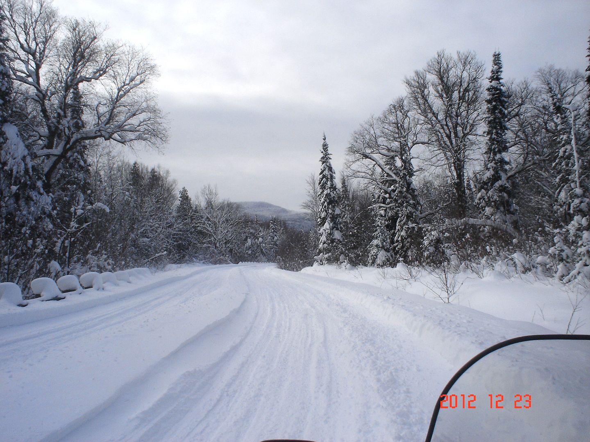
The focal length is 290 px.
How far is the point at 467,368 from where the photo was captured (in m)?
1.23

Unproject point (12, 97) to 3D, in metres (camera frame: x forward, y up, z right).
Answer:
(11.91, 5.17, -11.81)

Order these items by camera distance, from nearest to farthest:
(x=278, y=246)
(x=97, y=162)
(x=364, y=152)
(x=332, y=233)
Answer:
(x=364, y=152) < (x=332, y=233) < (x=97, y=162) < (x=278, y=246)

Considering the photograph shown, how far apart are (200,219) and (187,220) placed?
4309mm

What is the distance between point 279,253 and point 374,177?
25.5m

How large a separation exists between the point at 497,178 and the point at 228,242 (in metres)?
38.1

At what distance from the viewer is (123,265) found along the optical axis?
16.2 metres

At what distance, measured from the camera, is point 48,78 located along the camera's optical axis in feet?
47.9

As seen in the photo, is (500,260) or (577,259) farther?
(500,260)

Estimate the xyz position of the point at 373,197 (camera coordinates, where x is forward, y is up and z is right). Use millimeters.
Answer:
(23734, 1925, 6490)

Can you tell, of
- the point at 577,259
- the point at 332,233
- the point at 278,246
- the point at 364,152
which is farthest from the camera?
the point at 278,246

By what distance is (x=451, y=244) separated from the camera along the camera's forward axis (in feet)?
37.5

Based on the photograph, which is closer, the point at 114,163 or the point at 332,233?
the point at 332,233

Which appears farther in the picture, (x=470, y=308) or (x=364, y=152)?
(x=364, y=152)

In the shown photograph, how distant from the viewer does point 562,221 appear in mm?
7445

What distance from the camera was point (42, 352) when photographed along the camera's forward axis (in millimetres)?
4098

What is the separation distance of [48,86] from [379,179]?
63.2ft

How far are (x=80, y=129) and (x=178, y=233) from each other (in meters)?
21.9

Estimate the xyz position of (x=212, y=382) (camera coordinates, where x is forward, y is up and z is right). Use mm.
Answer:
(3385, -1912, -974)

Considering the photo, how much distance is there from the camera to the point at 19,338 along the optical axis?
466cm

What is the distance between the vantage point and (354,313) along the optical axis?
687 cm

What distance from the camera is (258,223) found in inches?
2773

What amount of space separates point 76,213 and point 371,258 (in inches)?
686
